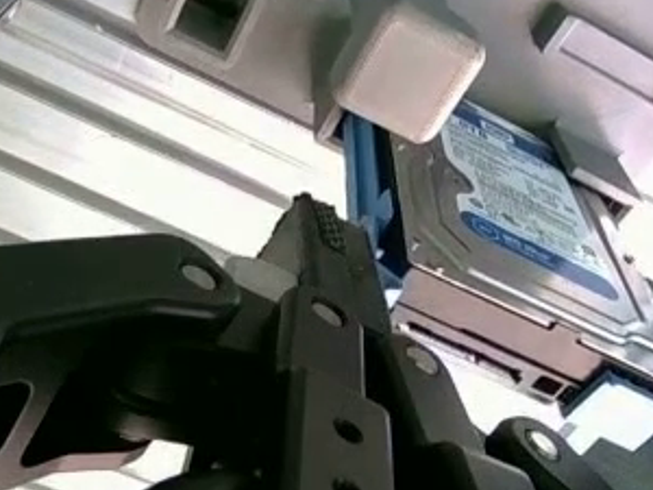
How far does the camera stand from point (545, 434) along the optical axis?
4.77 inches

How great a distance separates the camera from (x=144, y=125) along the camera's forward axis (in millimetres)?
372

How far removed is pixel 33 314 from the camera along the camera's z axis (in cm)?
8.9

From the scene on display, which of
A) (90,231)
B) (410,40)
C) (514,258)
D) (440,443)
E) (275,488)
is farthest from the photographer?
(90,231)

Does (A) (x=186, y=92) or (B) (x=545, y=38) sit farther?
(A) (x=186, y=92)

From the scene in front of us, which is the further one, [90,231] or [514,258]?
[90,231]

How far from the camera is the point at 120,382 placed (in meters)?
0.10

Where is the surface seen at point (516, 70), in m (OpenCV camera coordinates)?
(0.075, -0.069, 0.355)

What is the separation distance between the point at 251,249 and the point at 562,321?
0.20 m

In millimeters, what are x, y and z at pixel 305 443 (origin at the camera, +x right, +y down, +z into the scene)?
(-2, 20, 87)

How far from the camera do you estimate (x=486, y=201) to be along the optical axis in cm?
28.0

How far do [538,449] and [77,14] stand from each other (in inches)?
11.37

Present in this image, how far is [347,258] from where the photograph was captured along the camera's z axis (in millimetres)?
142

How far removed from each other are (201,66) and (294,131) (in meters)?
0.05

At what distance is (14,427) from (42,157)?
1.003 ft

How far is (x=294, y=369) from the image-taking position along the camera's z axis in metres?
0.10

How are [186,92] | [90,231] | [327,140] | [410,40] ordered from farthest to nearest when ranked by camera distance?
1. [90,231]
2. [186,92]
3. [327,140]
4. [410,40]

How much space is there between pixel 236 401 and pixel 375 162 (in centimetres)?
17.7

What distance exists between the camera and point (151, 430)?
11.0cm

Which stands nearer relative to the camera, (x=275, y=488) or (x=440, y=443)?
(x=275, y=488)

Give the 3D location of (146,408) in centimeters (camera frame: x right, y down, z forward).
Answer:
(-2.3, 2.1, 10.8)

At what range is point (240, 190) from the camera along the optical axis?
0.39 m

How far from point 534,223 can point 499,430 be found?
0.17 m
